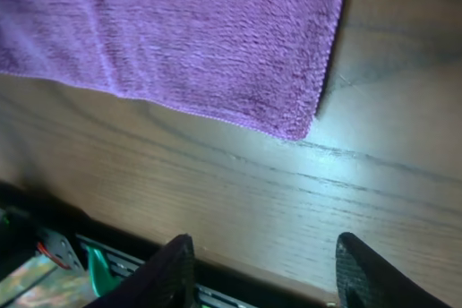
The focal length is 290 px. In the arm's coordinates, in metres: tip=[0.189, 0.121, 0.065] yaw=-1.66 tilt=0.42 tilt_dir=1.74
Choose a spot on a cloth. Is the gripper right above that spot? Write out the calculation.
Cloth: at (213, 52)
Where the gripper would land: (321, 144)
Error right in the image ≈ -0.064 m
Error up in the image ≈ 0.043 m
Image right, in the arm's axes = (cos(yaw), sin(yaw)) = (cos(-1.66), sin(-1.66)) = (-0.089, -0.996)
Image up, in the arm's axes = (-sin(yaw), cos(yaw)) = (0.996, -0.089)
Move = error right × image right + error up × image up = -0.064 × (-0.089, -0.996) + 0.043 × (0.996, -0.089) = (0.049, 0.060) m
Target = tip + move = (0.189, 0.121) + (0.049, 0.060) = (0.238, 0.181) m
Length of the move = √(0.049² + 0.060²) = 0.077 m
Lined up (within 0.02 m)? 0.077 ≥ 0.02, so no
